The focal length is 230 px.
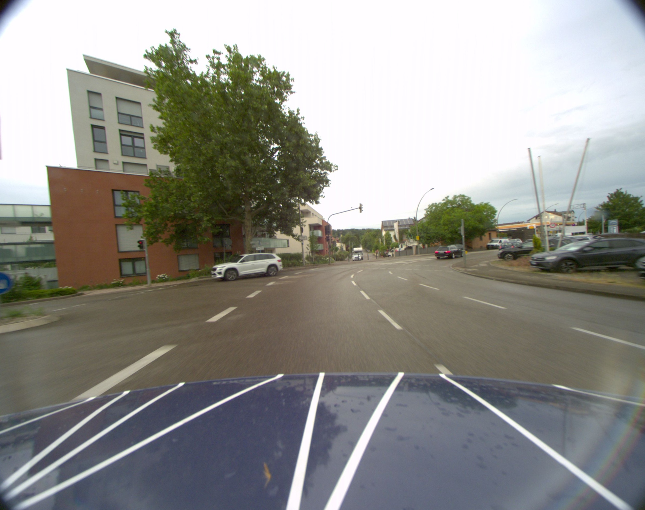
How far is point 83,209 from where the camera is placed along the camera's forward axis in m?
18.2

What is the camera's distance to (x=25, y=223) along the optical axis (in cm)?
1709

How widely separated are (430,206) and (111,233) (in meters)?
46.7

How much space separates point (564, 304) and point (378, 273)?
10.00 metres

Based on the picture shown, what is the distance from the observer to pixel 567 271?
10397 millimetres

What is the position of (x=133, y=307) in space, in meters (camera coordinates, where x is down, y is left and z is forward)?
(1.86, 6.68, 8.28)

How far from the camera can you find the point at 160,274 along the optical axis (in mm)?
20815

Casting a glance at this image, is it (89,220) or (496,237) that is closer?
(89,220)

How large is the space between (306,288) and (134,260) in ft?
59.2

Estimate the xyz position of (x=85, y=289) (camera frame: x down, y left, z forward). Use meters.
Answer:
(2.54, 17.68, 17.47)

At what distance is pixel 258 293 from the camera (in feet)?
32.7

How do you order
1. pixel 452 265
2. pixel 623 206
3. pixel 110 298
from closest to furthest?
pixel 110 298 → pixel 452 265 → pixel 623 206

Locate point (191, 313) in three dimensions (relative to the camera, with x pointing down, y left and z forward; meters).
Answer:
(1.75, 3.92, 7.03)

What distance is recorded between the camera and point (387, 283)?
38.5 feet

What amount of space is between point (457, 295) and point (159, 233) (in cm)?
1974

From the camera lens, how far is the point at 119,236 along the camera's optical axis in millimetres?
19527

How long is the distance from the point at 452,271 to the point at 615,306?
9938 mm

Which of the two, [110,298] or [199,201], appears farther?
[199,201]

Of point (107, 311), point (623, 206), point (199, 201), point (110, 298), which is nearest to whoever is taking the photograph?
point (107, 311)

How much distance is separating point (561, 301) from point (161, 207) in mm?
20776

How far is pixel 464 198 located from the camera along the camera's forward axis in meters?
43.2

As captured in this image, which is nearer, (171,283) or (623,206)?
(171,283)

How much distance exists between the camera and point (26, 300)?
1177 centimetres
